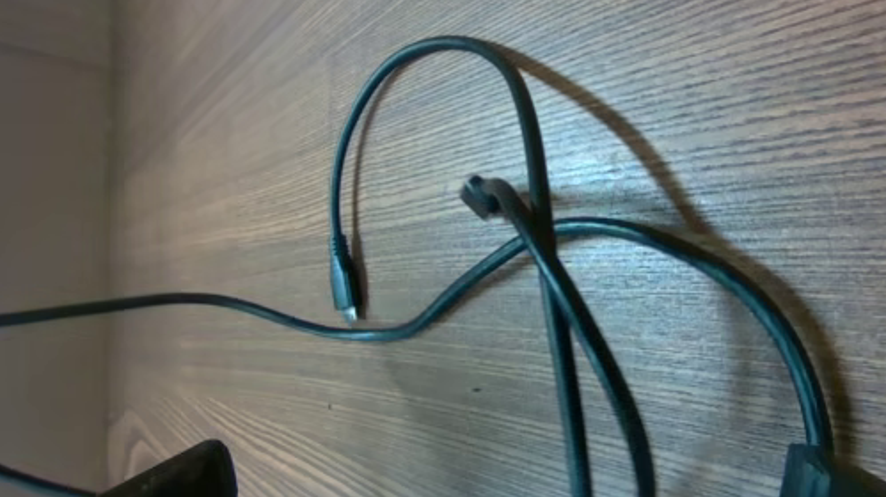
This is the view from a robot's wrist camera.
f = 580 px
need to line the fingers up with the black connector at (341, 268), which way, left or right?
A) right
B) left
B
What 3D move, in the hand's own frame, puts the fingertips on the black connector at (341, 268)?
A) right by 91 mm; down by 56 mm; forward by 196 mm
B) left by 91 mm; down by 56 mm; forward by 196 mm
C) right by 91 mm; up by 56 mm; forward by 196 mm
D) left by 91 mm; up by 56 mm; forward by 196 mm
B
